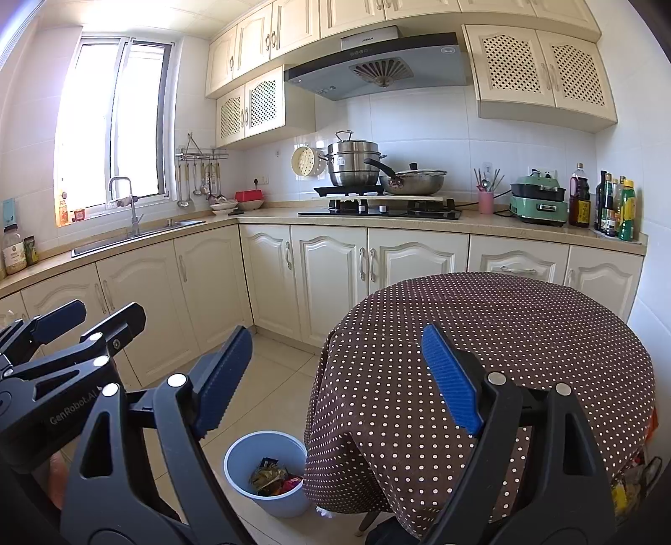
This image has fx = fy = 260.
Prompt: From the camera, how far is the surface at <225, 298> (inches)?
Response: 55.1 in

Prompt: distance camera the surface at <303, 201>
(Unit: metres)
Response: 1.847 m

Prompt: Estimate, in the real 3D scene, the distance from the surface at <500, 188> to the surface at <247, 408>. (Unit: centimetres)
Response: 167.4 cm

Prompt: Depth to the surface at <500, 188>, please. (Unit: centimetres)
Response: 114.8 cm

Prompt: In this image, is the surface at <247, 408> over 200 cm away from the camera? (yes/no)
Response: no

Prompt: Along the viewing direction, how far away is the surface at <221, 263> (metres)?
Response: 1.354 m

